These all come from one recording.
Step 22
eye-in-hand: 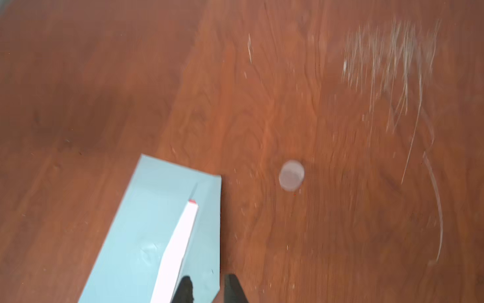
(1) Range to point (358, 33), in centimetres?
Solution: 38.1 cm
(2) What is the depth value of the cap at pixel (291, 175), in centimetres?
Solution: 29.2 cm
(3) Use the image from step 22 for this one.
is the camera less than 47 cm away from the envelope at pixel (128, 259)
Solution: yes
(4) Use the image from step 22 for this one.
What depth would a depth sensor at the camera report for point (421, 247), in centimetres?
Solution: 25.9 cm
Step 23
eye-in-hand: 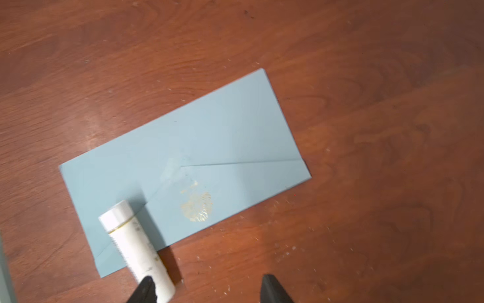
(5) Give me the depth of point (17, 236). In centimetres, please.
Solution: 18.6 cm
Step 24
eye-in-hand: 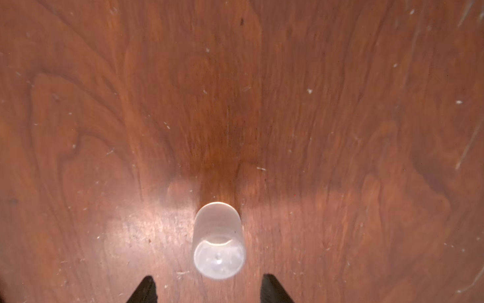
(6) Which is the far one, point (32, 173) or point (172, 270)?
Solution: point (172, 270)
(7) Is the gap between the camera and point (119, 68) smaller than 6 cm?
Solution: no
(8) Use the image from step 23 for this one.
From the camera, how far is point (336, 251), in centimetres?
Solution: 22.9 cm
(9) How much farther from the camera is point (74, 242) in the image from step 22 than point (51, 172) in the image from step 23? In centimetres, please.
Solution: 6.5 cm
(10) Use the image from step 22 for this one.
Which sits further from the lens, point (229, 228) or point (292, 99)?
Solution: point (292, 99)
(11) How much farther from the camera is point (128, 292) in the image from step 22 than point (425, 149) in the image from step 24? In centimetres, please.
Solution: 11.3 cm
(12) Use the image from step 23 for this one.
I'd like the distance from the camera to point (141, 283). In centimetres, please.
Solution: 8.1 cm
